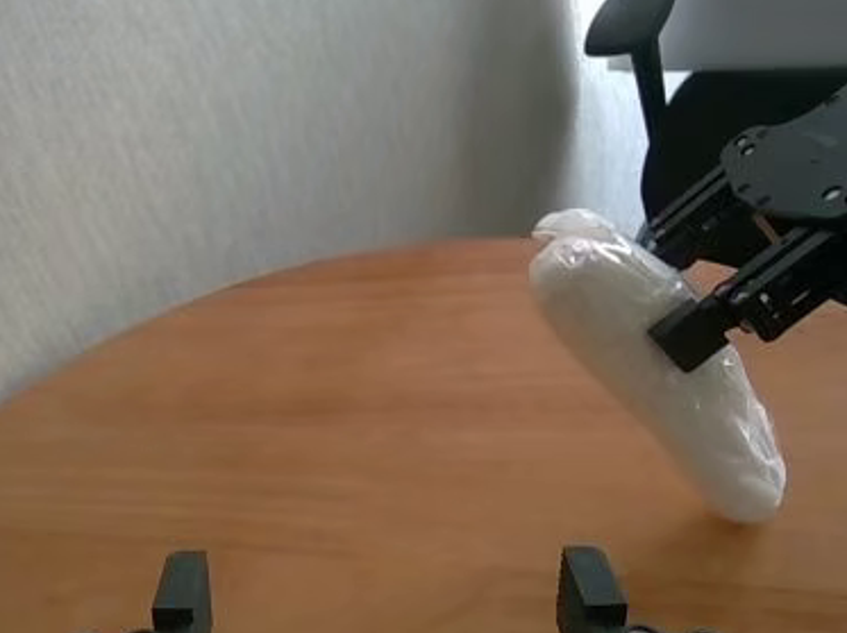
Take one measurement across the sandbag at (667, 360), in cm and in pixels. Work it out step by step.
Real size ≈ 13.4 cm
Opposite edges: (541, 220), (784, 490)
Size in the image = √((784 − 541)² + (490 − 220)²) = 363 px
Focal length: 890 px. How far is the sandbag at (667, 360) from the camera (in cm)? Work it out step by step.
Depth = focal length × real size ÷ size in the image = 890 × 13.4 ÷ 363 = 32.9 cm
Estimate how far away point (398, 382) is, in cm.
45.4
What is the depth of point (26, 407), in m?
0.522
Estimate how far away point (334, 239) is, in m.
0.837
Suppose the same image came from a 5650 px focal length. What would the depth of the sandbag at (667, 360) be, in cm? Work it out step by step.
Depth = focal length × real size ÷ size in the image = 5650 × 13.4 ÷ 363 = 208.6 cm
